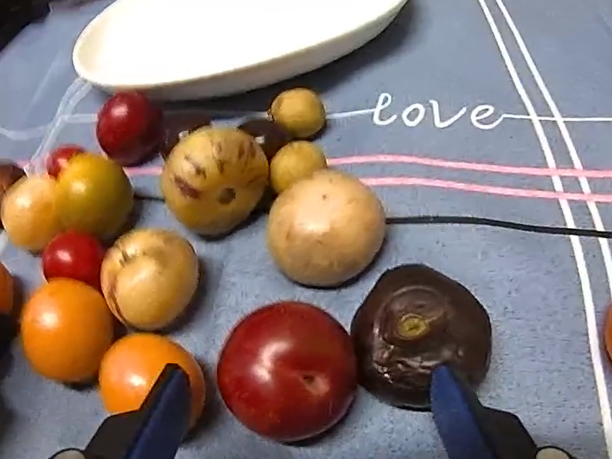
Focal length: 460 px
> Shifting my gaze from the red plum to the dark mangosteen in this shot, do my eyes move left or right?
right
> If you cropped inward from the right edge of this photo, which would be cut off first, the dark mangosteen or the red plum?
the dark mangosteen
